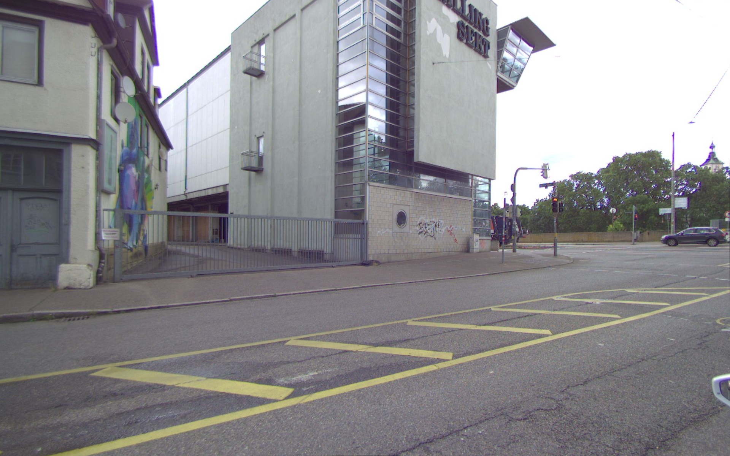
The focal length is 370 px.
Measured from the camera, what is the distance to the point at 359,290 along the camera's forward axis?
962 cm

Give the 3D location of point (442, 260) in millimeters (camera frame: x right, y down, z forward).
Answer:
(3456, 1327, 17358)

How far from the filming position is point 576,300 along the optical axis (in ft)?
25.5

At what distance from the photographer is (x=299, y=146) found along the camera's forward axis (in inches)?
837

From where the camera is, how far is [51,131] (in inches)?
359

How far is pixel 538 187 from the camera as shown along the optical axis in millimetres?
21227

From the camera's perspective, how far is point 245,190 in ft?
83.9

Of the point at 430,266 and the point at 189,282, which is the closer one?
the point at 189,282

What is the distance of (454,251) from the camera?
2196 centimetres

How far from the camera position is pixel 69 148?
933cm

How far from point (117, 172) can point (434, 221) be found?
15.2m

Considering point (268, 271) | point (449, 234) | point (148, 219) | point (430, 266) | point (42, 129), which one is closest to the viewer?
point (42, 129)

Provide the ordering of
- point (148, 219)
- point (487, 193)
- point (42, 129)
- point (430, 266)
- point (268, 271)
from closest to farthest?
point (42, 129), point (268, 271), point (430, 266), point (148, 219), point (487, 193)

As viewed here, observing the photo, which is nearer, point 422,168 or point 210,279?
point 210,279

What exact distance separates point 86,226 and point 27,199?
1.36 metres

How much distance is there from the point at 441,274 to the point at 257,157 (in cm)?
1660

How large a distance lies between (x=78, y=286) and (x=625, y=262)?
1875 cm

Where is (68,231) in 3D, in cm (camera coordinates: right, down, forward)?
(-744, 3, 929)

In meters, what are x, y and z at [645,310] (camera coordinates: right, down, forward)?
(5.11, 1.41, 6.89)

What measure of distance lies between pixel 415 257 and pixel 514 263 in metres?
4.73

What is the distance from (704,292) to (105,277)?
49.4 feet

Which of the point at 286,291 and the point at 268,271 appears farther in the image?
the point at 268,271

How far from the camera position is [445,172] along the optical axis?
2239 cm
